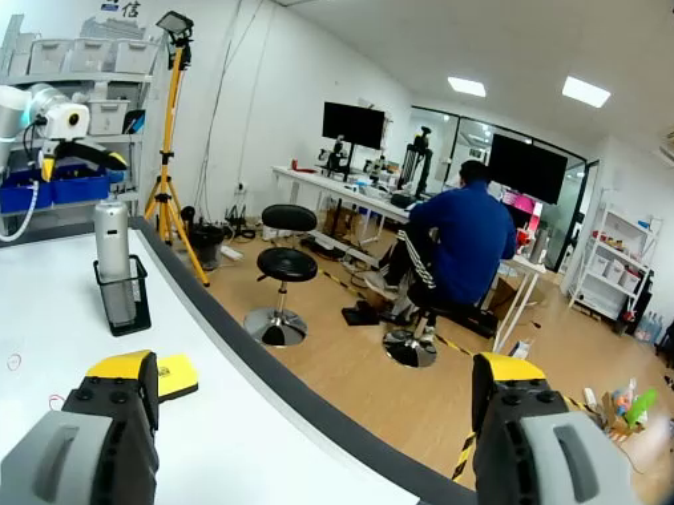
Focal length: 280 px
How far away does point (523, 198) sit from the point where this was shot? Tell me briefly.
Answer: The camera is separated from point (523, 198) by 68.5 in.
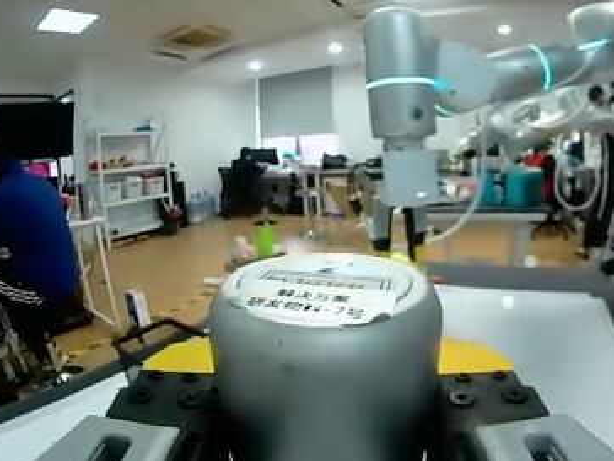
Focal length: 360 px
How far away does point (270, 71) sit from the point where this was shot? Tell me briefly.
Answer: The camera is separated from point (270, 71) by 212.5 in.
